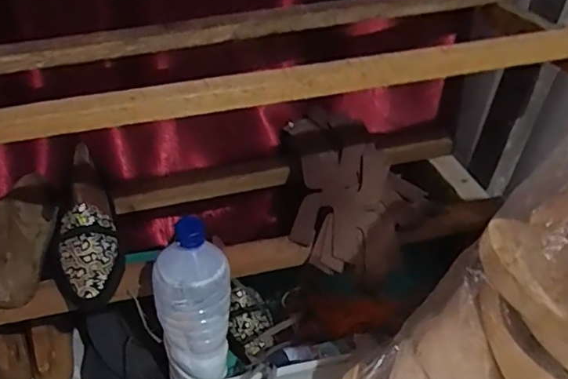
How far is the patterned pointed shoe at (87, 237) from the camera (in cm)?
67.6
